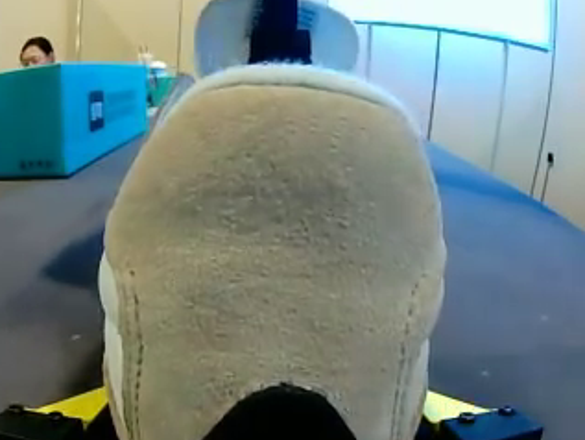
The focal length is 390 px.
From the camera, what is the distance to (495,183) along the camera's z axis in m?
0.554

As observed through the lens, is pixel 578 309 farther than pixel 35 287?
Yes

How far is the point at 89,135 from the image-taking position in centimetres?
47.2

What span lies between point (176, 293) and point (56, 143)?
0.426m

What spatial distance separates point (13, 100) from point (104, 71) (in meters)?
0.160

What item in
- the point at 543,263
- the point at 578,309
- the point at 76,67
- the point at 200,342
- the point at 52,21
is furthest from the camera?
the point at 52,21

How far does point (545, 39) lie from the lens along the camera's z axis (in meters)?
1.310

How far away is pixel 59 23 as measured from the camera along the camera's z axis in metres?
2.184

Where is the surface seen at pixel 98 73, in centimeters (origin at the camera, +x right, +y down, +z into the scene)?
(-26.8, -21.1, 47.5)

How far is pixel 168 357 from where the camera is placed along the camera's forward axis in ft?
0.241

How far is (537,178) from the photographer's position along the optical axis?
2172 millimetres

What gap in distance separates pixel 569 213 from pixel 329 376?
9.288 ft

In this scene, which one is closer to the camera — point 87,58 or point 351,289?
point 351,289

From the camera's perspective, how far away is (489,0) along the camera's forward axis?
136.8 cm

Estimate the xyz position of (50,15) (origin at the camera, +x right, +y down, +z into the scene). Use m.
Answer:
(-1.663, -1.478, 2.092)

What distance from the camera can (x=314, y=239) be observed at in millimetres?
76

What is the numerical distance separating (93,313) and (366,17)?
1.850 m

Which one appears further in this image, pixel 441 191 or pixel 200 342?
pixel 441 191

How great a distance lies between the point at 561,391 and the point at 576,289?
0.143 metres

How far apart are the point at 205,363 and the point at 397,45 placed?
7.563 ft

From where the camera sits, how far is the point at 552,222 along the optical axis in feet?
1.343

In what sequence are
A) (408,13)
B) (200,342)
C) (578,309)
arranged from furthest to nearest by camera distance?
(408,13)
(578,309)
(200,342)

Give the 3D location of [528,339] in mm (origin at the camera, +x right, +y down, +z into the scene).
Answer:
(140, 67, 191)
